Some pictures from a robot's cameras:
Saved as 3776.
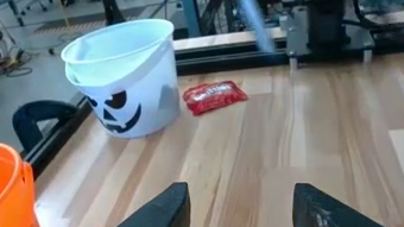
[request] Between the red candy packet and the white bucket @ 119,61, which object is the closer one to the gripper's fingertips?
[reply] The white bucket.
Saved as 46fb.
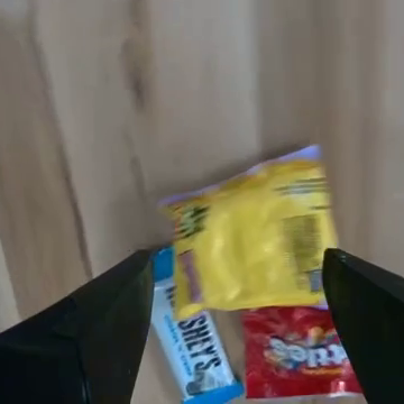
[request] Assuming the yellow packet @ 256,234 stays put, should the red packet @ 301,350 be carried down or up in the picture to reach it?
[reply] Up.
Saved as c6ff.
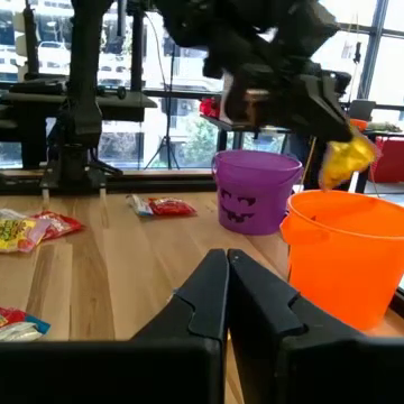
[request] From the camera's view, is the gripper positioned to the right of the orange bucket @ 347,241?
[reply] No.
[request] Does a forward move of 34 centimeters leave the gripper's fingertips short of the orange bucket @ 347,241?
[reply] No.
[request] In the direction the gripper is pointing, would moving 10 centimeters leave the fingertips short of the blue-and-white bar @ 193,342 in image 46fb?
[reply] No.
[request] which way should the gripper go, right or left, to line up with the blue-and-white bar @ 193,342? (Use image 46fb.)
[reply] Left.
